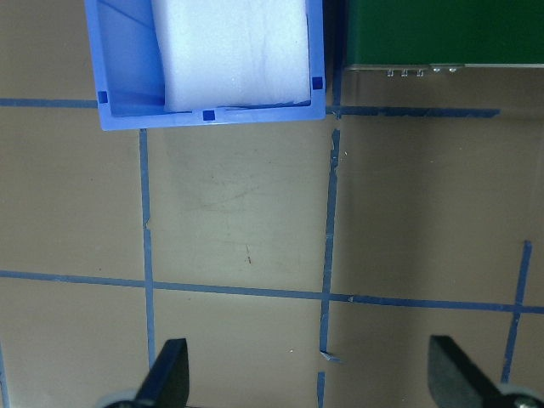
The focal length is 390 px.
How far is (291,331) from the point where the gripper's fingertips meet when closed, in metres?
0.39

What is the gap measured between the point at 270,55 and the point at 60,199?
1.096 ft

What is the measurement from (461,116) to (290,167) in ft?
0.68

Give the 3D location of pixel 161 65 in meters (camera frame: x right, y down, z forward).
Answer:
(-0.131, -0.161, 0.454)

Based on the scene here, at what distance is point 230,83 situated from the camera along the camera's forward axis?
1.446ft

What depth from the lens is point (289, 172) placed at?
1.597ft

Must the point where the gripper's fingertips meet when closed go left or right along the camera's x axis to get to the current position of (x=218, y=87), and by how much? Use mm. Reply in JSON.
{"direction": "left", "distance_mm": 76}

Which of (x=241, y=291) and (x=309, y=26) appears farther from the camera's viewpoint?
(x=241, y=291)

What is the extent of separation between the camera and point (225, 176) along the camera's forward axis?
0.50 m

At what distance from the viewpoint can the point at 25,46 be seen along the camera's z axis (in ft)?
1.59

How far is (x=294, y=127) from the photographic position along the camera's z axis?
1.555 ft

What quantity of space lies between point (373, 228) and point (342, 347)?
17.0cm

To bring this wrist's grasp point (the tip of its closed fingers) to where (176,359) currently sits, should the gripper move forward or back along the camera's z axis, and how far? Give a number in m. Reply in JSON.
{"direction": "back", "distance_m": 0.029}

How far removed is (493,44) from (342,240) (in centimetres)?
26.4

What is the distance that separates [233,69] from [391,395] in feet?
1.54

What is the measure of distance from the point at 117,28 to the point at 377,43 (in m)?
0.25

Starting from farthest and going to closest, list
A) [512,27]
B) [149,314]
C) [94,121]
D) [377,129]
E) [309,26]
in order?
[149,314] → [94,121] → [377,129] → [512,27] → [309,26]

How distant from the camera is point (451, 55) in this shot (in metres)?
0.38

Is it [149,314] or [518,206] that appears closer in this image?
[518,206]

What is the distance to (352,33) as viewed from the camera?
0.38 metres

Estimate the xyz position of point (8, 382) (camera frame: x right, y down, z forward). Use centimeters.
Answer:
(-40.6, 27.1, 59.8)

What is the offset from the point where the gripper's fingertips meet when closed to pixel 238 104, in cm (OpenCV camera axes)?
(-5.3, -17.1, 28.5)

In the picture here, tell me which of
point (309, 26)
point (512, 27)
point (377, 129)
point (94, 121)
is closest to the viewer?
point (309, 26)

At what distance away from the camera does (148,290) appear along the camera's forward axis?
0.54m

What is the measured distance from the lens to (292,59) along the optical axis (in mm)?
428

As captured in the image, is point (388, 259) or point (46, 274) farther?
point (46, 274)

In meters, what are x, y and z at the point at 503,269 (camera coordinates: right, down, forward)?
(0.283, 0.078, 0.486)
